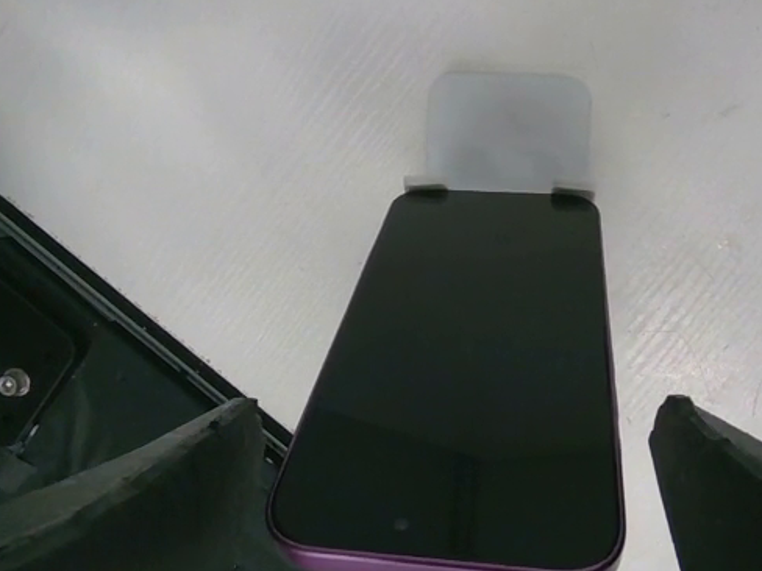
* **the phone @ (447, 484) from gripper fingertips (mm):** 19
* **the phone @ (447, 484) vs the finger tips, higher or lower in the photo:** lower
